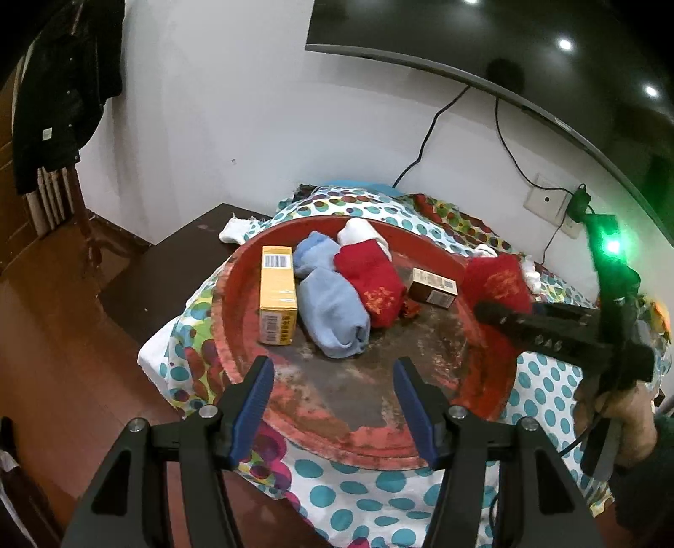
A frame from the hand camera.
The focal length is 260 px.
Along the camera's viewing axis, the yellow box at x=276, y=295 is 0.211 m out.
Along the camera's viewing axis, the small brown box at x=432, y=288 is 0.296 m out.
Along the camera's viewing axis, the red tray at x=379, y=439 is 0.184 m out.
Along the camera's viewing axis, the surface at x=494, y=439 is 0.061 m out.
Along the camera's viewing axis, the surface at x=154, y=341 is 0.345 m out.
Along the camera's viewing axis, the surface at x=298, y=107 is 0.486 m out.
